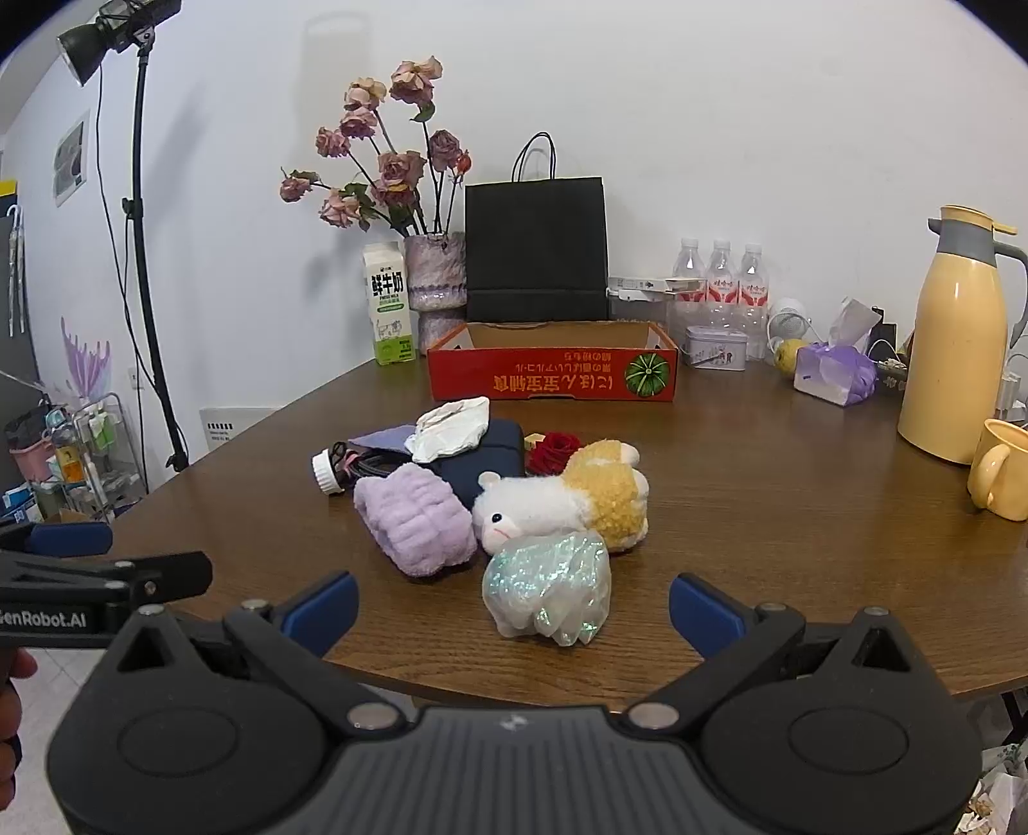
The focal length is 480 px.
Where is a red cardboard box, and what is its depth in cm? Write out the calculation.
Pixel: (586, 360)
Opposite edges: (428, 360), (677, 361)
Size in the image = √((677 − 428)² + (361 − 360)²) = 249 px
Physical size ≈ 32.2 cm
Distance from the camera = focal length × physical size / size in the image = 480 × 32.2 / 249 = 62.1 cm
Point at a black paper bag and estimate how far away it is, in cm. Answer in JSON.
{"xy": [537, 236], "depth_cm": 75.6}
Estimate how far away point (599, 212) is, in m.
0.70
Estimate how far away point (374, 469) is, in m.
0.41
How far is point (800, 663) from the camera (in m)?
0.07
